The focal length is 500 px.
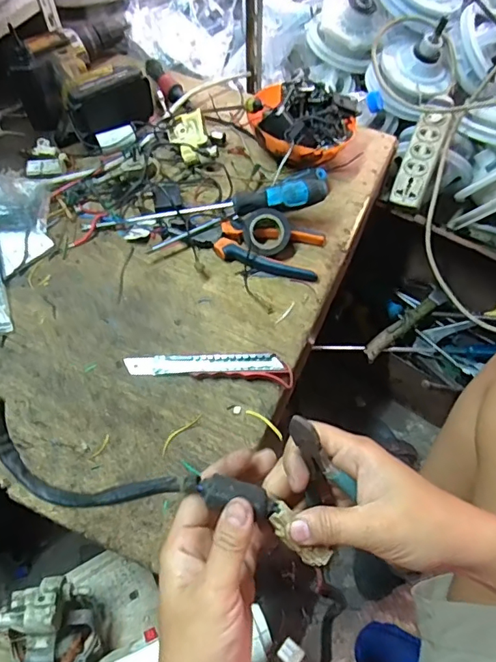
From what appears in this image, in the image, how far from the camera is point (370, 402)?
86.6 centimetres

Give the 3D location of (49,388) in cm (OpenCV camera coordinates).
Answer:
(-21.4, 6.1, 53.2)

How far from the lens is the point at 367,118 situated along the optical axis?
0.759 meters

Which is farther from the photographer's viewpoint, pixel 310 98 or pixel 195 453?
pixel 310 98

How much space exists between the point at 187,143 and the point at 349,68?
370 millimetres

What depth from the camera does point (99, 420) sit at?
20.28 inches

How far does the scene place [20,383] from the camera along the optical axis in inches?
21.03

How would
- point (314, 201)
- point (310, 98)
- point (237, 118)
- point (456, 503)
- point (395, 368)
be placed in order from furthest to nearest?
point (395, 368)
point (237, 118)
point (310, 98)
point (314, 201)
point (456, 503)

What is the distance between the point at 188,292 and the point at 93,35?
497 mm

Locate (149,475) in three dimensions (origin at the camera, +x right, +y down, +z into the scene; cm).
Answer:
(-9.7, 14.2, 48.8)

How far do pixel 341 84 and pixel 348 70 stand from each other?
2.5 centimetres

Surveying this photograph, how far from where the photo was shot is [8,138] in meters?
0.730

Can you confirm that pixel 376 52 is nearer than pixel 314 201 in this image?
No

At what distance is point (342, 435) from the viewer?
0.314 m

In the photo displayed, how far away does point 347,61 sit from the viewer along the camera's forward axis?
33.39 inches

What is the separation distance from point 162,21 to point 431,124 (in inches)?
18.97

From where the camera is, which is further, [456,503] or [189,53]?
[189,53]

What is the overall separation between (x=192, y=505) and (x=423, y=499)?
0.141 metres

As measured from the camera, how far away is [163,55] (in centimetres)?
80.9

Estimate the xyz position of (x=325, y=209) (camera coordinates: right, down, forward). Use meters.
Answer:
(0.103, -0.161, 0.657)

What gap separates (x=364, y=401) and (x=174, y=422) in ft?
1.474

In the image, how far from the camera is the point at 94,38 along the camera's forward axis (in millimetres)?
787

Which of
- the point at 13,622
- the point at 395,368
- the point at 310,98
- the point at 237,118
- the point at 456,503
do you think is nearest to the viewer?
the point at 456,503
